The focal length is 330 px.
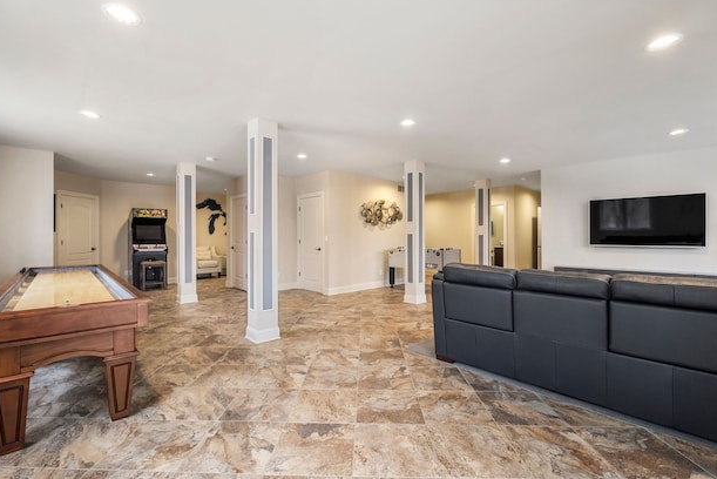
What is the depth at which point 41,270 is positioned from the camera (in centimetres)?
394

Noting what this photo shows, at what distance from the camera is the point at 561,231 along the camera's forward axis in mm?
6092

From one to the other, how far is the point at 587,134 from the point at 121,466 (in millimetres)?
5395

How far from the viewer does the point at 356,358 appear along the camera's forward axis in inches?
121

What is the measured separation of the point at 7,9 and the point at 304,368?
2987mm

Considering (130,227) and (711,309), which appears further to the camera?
(130,227)

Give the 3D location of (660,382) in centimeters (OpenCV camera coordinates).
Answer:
(172, 81, 185)

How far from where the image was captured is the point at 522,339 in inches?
94.9

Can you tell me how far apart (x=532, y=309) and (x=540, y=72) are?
1812 mm

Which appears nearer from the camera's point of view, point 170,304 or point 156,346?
point 156,346

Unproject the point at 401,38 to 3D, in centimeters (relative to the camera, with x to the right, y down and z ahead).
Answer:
(28, -128, 211)

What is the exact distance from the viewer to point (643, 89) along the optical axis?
2.88 m

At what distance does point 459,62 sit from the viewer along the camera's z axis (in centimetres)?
241

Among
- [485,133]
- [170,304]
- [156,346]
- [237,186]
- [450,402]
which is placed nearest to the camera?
[450,402]

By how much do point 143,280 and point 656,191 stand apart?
375 inches

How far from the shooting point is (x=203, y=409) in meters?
2.21

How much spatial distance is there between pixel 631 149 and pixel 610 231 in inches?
54.0

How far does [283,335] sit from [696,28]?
13.8 ft

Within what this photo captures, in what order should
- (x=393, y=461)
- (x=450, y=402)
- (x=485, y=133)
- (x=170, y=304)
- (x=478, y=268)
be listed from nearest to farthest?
(x=393, y=461)
(x=450, y=402)
(x=478, y=268)
(x=485, y=133)
(x=170, y=304)

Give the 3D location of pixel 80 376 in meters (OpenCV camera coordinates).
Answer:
(-2.32, 1.14, 2.77)

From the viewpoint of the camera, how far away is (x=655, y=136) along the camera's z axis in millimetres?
4266

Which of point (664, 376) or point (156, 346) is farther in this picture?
point (156, 346)

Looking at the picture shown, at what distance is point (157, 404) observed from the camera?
227 cm
